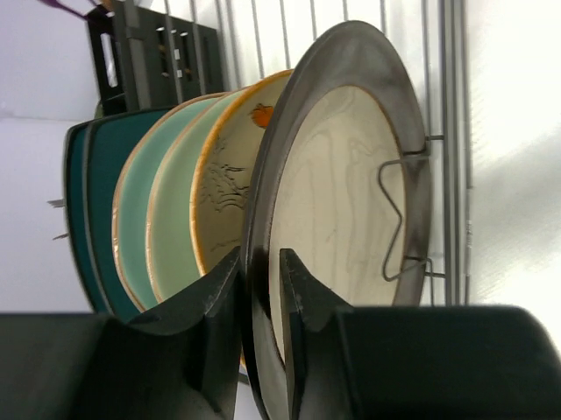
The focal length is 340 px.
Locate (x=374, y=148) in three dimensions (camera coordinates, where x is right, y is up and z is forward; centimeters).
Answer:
(6.1, 4.2, 21.2)

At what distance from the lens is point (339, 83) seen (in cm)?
17.1

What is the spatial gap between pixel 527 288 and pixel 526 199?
0.07 meters

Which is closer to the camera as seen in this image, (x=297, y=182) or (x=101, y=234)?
(x=297, y=182)

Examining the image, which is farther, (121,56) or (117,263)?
(121,56)

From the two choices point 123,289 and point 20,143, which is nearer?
point 123,289

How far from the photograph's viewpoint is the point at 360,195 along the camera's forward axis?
0.21 m

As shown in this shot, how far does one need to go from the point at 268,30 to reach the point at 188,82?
0.10 metres

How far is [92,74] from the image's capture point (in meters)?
0.51

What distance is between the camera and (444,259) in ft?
0.94

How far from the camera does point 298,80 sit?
0.13 meters

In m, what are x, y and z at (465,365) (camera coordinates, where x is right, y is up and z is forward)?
(0.017, -0.013, 0.030)

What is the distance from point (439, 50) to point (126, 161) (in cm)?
24.4

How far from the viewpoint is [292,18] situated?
321 millimetres

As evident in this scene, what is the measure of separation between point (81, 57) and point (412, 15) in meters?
0.43

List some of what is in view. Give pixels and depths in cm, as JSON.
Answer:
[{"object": "beige dark-rimmed plate", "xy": [342, 202], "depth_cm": 19.3}]

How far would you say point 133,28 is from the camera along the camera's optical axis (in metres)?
0.29

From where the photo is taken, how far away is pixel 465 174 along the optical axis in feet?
0.87
